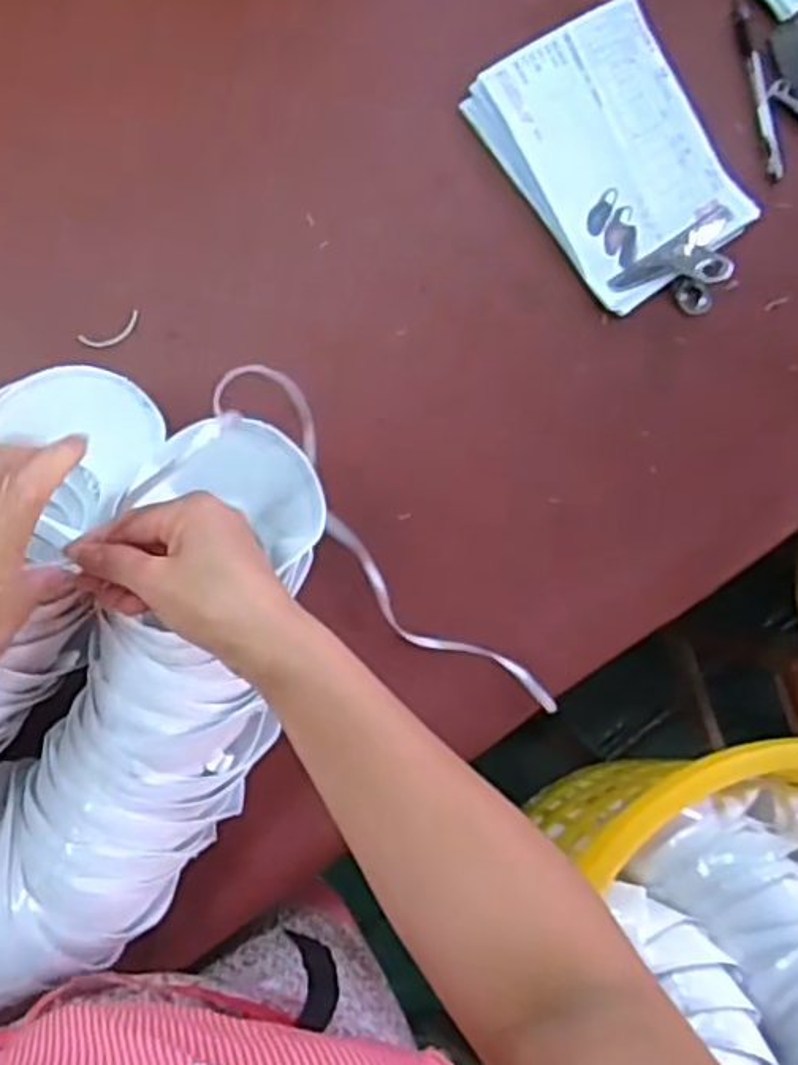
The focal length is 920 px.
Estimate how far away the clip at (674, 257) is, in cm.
71.5
